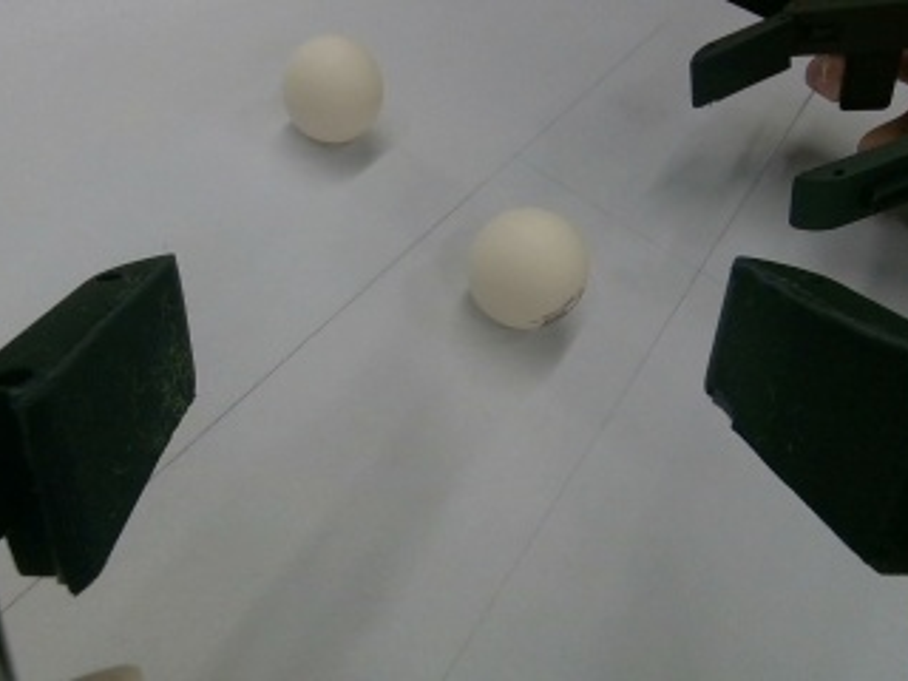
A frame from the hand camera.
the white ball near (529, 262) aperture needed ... 38 millimeters.
